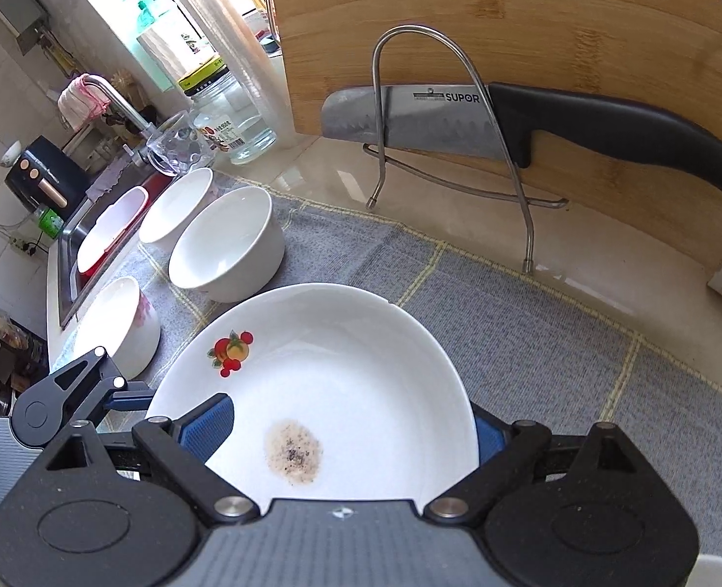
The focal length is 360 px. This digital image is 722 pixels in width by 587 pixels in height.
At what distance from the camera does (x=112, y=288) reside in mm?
323

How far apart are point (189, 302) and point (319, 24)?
0.282 m

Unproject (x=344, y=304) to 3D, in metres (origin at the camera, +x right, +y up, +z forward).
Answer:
(-0.007, -0.005, 0.161)

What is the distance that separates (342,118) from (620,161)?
20.3cm

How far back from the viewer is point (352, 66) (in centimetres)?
23.4

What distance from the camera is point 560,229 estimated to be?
0.745ft

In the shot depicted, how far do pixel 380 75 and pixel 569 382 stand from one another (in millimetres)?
225

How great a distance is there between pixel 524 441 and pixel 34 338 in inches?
90.30

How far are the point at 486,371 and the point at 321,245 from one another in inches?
6.63

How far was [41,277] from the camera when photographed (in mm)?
1387

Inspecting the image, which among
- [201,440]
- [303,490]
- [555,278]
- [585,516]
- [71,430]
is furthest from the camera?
[555,278]

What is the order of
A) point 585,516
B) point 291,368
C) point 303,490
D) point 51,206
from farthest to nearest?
1. point 51,206
2. point 291,368
3. point 303,490
4. point 585,516

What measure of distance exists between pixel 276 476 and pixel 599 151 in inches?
8.31

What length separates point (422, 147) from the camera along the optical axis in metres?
0.232

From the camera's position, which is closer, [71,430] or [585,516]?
[585,516]

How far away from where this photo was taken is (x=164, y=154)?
0.469 m

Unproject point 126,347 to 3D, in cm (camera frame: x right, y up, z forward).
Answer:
(-20.3, -4.5, 26.8)

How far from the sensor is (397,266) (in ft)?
0.860

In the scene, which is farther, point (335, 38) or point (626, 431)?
point (335, 38)

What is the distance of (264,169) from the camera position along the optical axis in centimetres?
43.1

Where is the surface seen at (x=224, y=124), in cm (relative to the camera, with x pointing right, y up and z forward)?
(-17.3, 22.0, 41.3)

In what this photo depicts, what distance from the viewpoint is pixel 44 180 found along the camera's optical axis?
2.594 feet

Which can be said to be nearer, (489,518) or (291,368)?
(489,518)
